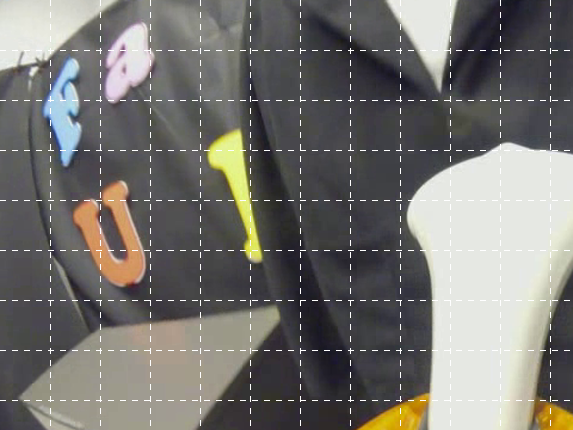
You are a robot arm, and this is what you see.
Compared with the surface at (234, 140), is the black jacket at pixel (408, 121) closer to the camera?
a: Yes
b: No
a

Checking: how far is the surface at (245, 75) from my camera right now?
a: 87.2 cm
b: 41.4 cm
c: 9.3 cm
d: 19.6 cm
b

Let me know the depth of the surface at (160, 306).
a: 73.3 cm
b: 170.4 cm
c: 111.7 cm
c

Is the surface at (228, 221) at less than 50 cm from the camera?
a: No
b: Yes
a

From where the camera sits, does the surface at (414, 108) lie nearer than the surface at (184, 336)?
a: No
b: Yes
b

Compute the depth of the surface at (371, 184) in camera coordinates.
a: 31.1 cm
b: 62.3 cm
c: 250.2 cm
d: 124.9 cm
a

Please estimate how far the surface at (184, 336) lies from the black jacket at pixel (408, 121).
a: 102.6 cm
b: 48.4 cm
b

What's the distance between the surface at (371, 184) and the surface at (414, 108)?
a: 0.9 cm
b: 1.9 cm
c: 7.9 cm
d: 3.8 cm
c

